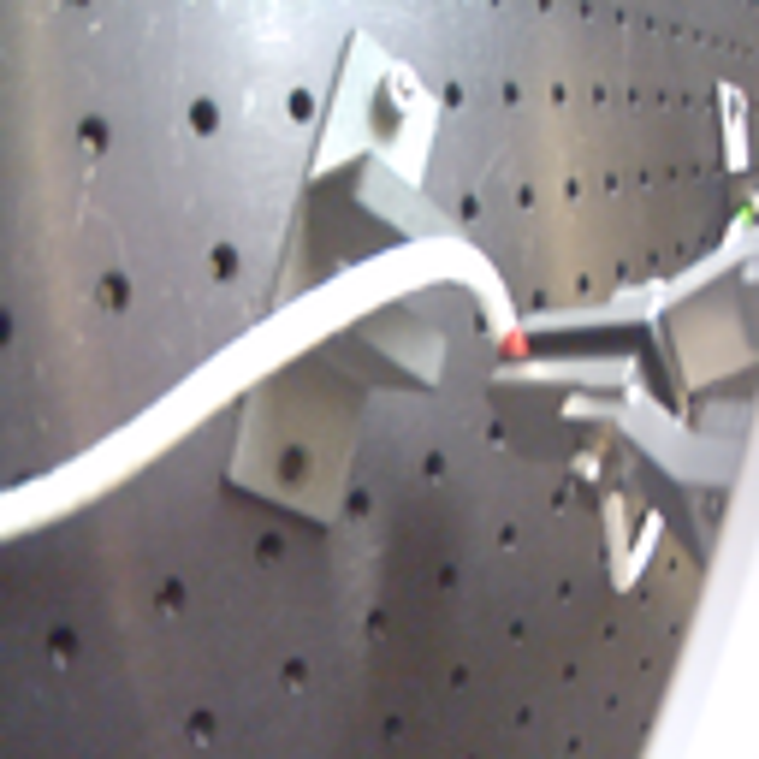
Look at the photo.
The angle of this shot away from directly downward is 35 deg.
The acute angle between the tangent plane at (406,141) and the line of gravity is 88 deg.
